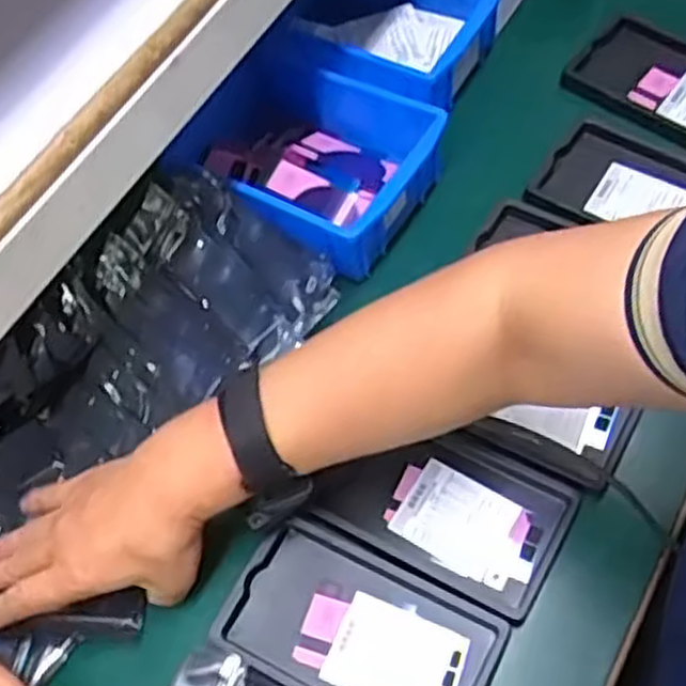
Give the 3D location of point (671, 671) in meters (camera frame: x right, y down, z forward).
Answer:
(0.143, 0.143, 0.344)

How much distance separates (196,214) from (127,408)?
0.14 meters

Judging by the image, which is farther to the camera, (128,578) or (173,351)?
(173,351)

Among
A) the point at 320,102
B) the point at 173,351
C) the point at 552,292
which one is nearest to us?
the point at 552,292

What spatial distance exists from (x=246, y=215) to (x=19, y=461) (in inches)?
9.00

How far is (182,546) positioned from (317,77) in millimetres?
384

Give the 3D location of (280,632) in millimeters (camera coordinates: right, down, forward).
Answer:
(-38, 176, 492)

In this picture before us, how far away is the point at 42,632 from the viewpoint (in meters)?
0.50

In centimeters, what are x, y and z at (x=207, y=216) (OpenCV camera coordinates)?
(-9.5, -8.9, 60.0)

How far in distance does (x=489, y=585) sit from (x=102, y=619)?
23.7 centimetres

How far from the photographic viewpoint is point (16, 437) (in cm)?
57.1

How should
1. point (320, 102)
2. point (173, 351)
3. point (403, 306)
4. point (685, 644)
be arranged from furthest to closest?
point (320, 102)
point (173, 351)
point (403, 306)
point (685, 644)

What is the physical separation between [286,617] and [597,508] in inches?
8.03

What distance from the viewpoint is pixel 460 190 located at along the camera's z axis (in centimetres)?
101.8

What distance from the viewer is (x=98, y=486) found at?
1.534ft

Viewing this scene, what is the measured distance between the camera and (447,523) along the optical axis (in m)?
0.52

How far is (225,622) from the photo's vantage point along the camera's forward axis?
0.49 m

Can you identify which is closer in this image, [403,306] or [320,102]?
[403,306]

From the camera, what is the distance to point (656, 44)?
707 mm

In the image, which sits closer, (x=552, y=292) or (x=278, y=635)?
(x=552, y=292)

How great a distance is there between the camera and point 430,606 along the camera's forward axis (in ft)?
1.60

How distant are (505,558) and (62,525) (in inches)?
10.46

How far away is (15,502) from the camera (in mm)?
550
